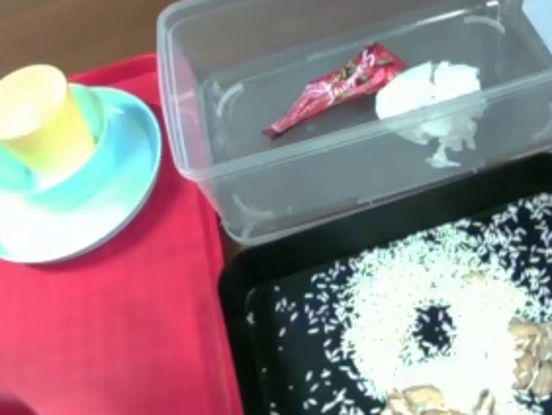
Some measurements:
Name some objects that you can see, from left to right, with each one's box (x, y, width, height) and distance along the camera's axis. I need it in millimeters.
red candy wrapper: [264, 43, 141, 94], 555 mm
white crumpled tissue: [376, 61, 109, 107], 502 mm

